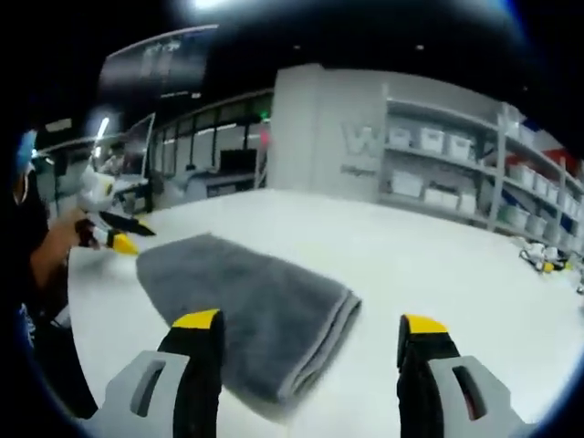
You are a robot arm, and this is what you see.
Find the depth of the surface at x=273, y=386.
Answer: ~12.2 centimetres.
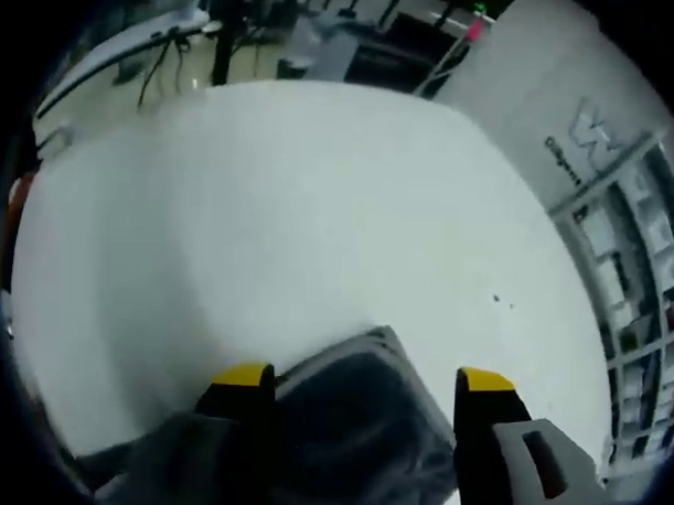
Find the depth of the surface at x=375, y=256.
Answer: ~20.9 centimetres.
